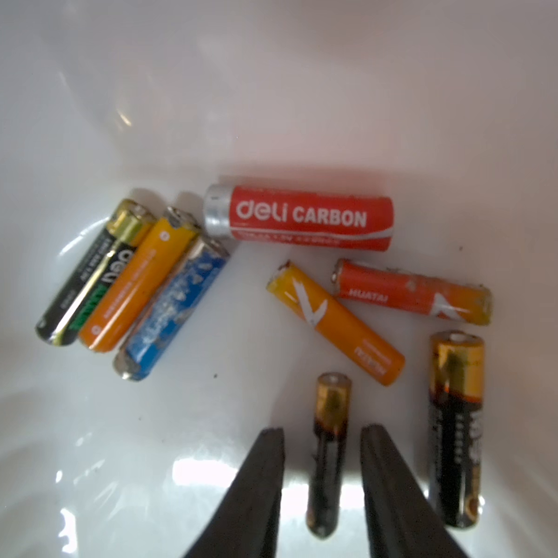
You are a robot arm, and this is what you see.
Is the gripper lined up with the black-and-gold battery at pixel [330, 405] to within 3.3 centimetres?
yes
